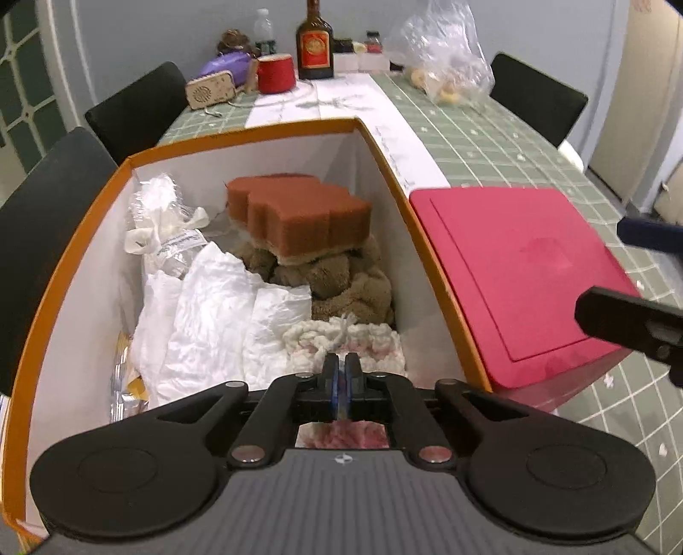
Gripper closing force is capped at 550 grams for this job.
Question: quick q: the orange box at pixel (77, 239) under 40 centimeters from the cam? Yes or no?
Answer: Yes

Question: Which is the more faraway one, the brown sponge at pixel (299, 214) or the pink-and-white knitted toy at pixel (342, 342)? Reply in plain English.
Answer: Of the brown sponge at pixel (299, 214) and the pink-and-white knitted toy at pixel (342, 342), the one sitting further away is the brown sponge.

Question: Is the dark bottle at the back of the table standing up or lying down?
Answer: Standing upright

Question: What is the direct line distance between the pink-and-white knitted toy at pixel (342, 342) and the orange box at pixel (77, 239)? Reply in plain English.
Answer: The actual distance between the pink-and-white knitted toy at pixel (342, 342) and the orange box at pixel (77, 239) is close to 18.8 centimeters.

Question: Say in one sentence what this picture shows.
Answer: A black gripper is held over an open white bin with an orange rim that holds soft items, on a table with a green checked cloth.

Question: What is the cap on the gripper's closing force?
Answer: 550 grams

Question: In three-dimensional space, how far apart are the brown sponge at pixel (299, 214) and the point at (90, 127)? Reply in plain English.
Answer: The segment joining the brown sponge at pixel (299, 214) and the point at (90, 127) has a length of 54.3 centimeters.

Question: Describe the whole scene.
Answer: A table with a green checked cloth holds an open orange-rimmed bin of soft items and a container with a pinkish-red lid. A dark bottle, a red mug, a small radio-like object and a clear plastic bag sit toward the back, with black chairs around the table. A black gripper reaches in from the bottom of the view.

